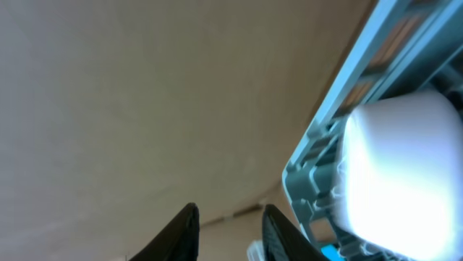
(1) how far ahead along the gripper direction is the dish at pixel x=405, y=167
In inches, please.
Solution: approximately 1.8 inches
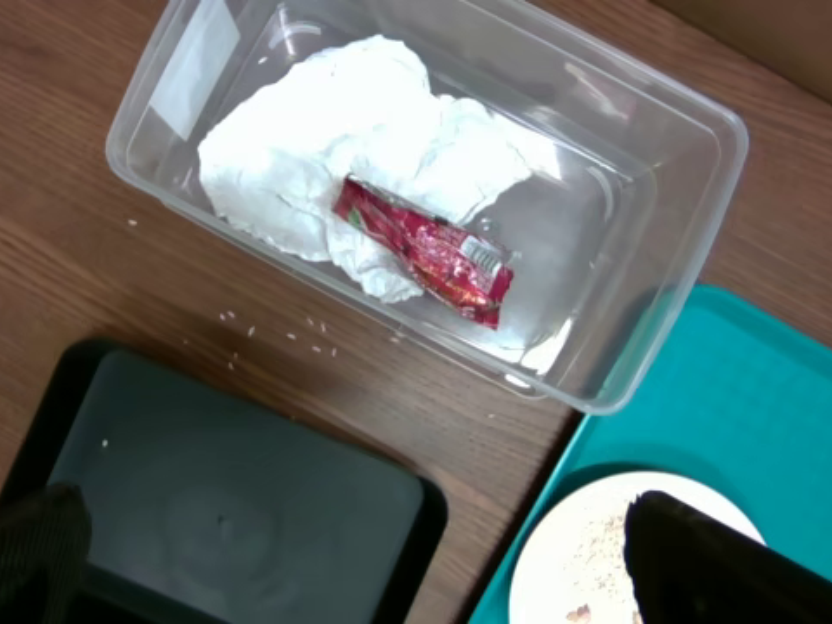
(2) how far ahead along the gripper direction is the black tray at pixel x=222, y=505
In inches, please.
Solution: approximately 8.9 inches
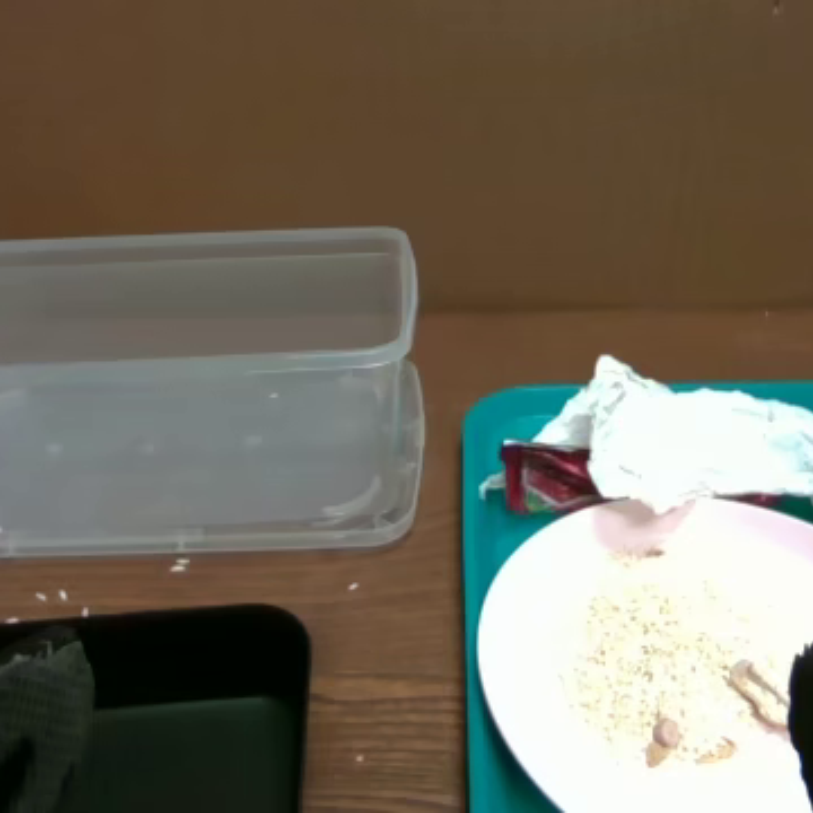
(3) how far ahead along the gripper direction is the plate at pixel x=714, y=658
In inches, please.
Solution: approximately 5.7 inches
